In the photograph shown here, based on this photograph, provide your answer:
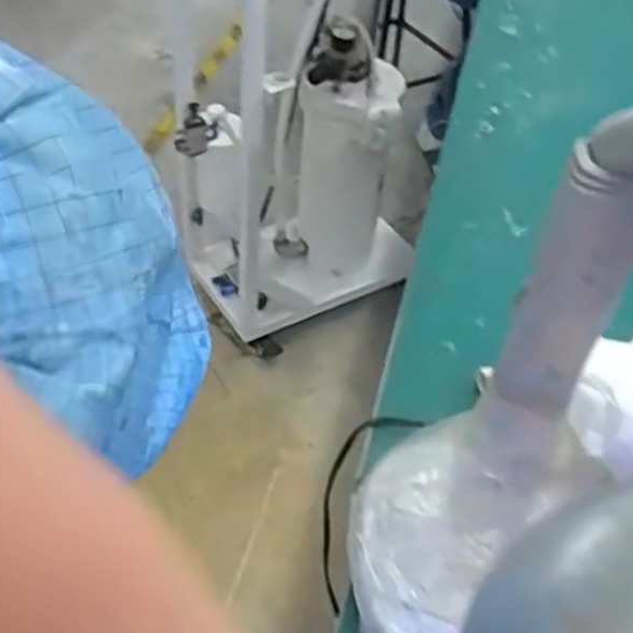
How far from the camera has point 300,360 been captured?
1.597 meters

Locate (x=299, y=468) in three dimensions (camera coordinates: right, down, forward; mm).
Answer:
(-29, 265, 1405)

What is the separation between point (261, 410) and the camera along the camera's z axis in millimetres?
1436

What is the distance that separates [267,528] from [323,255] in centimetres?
60.9

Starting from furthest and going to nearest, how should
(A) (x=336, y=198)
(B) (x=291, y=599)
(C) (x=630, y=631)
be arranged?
(A) (x=336, y=198)
(B) (x=291, y=599)
(C) (x=630, y=631)

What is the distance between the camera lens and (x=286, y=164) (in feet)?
4.776

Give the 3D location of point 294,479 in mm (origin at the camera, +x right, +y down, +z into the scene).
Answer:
(-38, 281, 1389)

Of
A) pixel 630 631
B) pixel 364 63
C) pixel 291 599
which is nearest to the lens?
pixel 630 631

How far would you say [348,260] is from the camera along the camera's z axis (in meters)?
1.719

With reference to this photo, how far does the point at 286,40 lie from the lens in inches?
57.51

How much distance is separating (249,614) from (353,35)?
93.0 cm

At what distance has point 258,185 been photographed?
4.871 feet

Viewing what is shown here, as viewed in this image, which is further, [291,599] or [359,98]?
[359,98]

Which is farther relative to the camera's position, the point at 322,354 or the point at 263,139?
the point at 322,354

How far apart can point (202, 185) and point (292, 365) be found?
18.27 inches

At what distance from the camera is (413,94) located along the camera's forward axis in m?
2.114

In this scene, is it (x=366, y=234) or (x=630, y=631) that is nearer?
(x=630, y=631)

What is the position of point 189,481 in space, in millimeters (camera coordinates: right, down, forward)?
(-214, 278, 1358)

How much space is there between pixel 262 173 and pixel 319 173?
104 millimetres

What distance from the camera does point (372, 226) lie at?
168.5 cm

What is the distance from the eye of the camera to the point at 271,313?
5.142 ft

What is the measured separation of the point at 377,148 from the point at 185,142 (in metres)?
0.344

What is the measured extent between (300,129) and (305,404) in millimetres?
517
